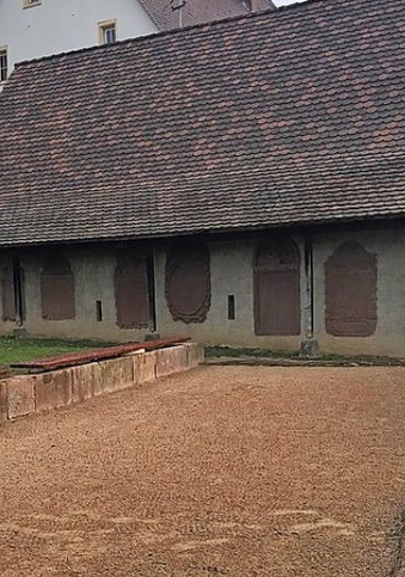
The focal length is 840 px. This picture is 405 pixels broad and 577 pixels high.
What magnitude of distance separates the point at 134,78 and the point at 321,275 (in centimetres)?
846

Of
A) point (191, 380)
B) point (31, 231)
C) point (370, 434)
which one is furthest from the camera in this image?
point (31, 231)

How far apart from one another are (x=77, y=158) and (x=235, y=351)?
22.2 ft

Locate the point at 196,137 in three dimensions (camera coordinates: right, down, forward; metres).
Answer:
(-0.15, -3.31, 19.06)

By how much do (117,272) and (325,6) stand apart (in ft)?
26.3

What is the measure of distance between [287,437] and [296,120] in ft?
38.8

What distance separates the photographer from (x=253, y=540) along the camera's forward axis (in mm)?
4420

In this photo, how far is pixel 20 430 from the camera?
7761 millimetres

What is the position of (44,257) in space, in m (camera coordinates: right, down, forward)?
(-3.58, -0.70, 18.96)

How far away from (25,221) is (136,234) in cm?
343

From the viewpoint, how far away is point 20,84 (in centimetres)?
2382

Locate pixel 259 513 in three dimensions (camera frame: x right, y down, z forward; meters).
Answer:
(0.35, 1.35, 4.97)

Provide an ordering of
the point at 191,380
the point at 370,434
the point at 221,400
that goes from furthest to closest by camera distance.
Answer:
the point at 191,380 > the point at 221,400 > the point at 370,434

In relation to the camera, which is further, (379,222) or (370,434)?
(379,222)

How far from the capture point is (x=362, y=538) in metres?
4.47

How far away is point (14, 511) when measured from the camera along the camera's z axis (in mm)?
5006

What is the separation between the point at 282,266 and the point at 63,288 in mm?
5153

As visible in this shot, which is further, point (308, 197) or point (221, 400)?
point (308, 197)

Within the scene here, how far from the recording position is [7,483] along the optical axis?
5726 mm

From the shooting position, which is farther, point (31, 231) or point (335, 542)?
point (31, 231)

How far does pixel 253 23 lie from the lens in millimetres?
21151

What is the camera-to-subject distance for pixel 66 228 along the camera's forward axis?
59.4 feet

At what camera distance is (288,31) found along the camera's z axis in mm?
20412
